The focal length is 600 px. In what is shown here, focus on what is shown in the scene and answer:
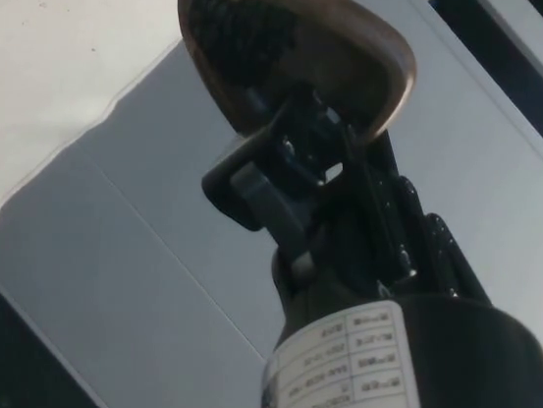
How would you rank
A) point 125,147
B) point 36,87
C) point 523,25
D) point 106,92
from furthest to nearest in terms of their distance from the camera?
point 523,25
point 125,147
point 106,92
point 36,87

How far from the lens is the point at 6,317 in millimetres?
1478

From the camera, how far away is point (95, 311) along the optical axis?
4.932 feet

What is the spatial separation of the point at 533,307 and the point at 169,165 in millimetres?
903

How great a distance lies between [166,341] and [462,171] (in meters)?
0.820

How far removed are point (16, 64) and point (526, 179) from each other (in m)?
1.118

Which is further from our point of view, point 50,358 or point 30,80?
point 50,358

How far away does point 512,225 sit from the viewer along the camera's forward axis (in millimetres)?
1343

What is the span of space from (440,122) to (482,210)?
0.221 m

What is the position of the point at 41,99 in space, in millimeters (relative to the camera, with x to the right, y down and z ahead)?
(-238, -108, 627)

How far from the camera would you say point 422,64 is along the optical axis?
4.362 ft

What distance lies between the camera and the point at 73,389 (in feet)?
4.880

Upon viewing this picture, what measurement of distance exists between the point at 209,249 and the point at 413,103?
586 mm

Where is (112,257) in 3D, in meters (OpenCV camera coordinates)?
(-0.394, 0.132, 1.483)

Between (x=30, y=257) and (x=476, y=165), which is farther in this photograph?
(x=30, y=257)

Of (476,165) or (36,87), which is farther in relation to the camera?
(476,165)

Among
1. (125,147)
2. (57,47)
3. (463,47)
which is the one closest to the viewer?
(57,47)

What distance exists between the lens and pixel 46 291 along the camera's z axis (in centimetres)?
151.3

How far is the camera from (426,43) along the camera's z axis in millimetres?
1322

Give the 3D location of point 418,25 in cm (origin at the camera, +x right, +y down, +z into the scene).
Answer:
(32.2, -39.1, 131.8)

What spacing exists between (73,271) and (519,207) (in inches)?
42.23

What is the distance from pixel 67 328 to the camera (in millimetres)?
1515

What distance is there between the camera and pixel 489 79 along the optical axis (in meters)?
1.305
